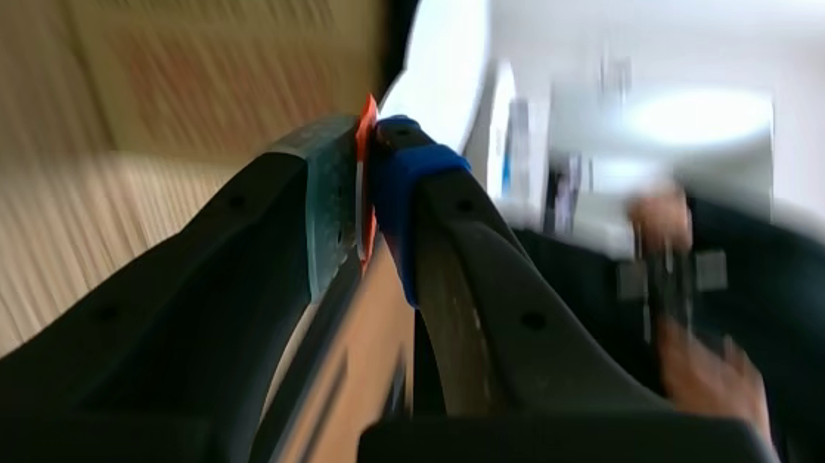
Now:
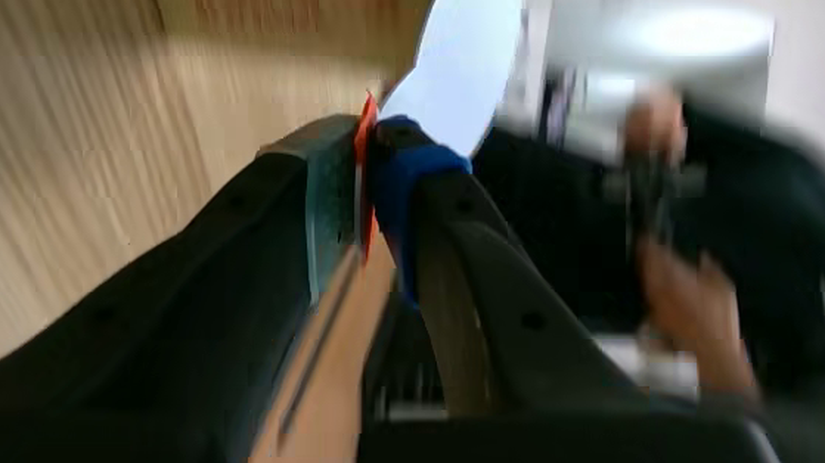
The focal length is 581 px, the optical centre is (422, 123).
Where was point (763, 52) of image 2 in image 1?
[766, 139]
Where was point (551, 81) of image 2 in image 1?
[555, 174]
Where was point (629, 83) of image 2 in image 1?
[632, 173]
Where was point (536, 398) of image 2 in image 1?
on the gripper
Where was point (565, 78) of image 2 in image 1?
[570, 171]
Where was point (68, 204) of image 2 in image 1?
out of view
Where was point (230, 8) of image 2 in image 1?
[175, 121]
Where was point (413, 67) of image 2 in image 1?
moved
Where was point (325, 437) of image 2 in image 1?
out of view
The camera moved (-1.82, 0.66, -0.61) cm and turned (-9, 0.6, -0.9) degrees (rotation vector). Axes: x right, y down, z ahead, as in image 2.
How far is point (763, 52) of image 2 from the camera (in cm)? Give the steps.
In image 1: (766, 139)
Lens distortion: small
With the camera's turn undone = (766, 139) rotated by (9, -0.6, 0.9) degrees = (761, 53)
Parallax in x = 761 - 763 = -2 px, too small to triangulate
Depth: about 236.5 cm
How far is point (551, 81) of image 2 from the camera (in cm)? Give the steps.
In image 1: (555, 174)
Lens distortion: small
With the camera's turn undone = (555, 174) rotated by (9, -0.6, 0.9) degrees = (548, 85)
Parallax in y = 85 - 81 = 4 px, too small to triangulate
Depth: about 267.9 cm
